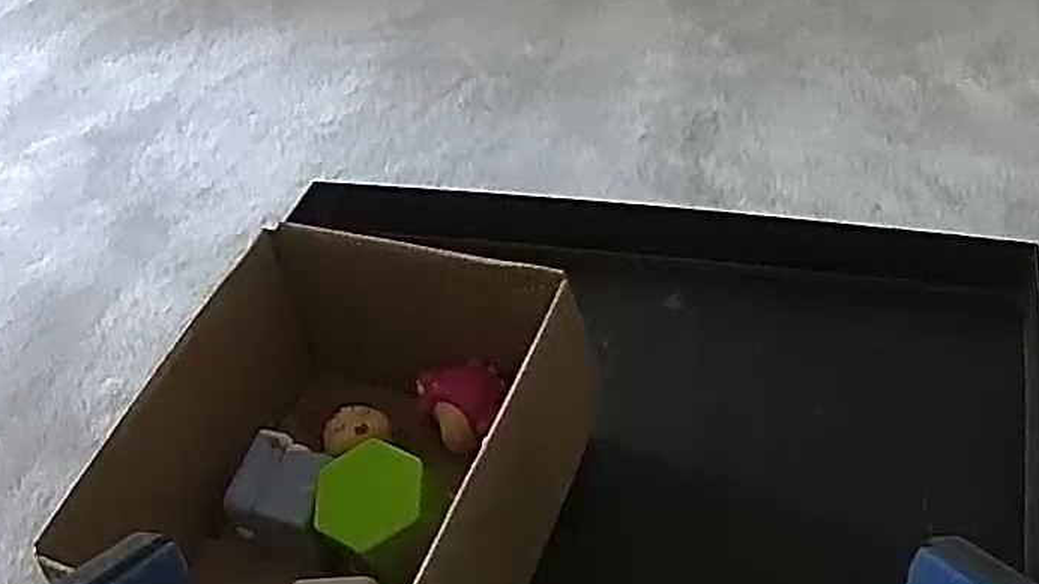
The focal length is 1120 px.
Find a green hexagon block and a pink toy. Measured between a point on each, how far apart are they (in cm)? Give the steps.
Green hexagon block: pixel (367, 497), depth: about 42.9 cm
Pink toy: pixel (458, 398), depth: about 48.3 cm
Offset across the image: about 4.6 cm
Depth offset = 48.3 - 42.9 = 5.4 cm
Straight-line distance = sqrt(offset across the image^2 + depth offset^2) = sqrt(4.6^2 + 5.4^2) = 7.1 cm
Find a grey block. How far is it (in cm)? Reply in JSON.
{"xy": [275, 484], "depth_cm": 44.9}
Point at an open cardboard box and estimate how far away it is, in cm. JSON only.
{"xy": [512, 470], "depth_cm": 40.4}
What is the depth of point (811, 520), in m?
0.462
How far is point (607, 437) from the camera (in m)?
0.509
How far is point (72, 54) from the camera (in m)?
0.906
